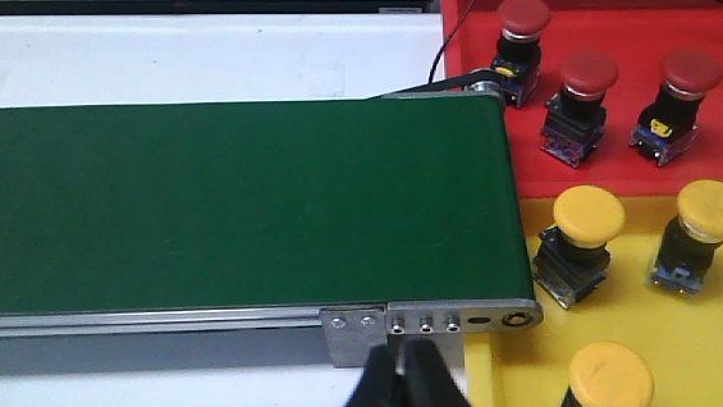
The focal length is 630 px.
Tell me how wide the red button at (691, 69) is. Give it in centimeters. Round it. About 4 cm.
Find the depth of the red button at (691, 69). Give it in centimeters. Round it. Close to 41 cm.
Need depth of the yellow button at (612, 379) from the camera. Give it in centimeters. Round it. About 29 cm from the camera.
